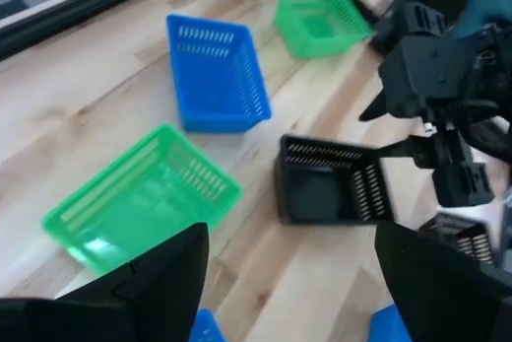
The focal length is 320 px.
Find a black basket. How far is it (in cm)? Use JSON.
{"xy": [331, 183], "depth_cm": 47.7}
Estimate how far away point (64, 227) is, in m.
0.286
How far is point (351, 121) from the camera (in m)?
0.554
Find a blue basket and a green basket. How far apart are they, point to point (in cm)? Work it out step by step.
Blue basket: at (219, 84), depth ≈ 46.3 cm
Green basket: at (162, 190), depth ≈ 36.9 cm
Gap in the image plane ≈ 16.0 cm
Depth gap = 46.3 − 36.9 = 9.4 cm
Total distance = √(gap in the image plane² + depth gap²) = √(16.0² + 9.4²) = 18.6 cm
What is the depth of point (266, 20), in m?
0.569
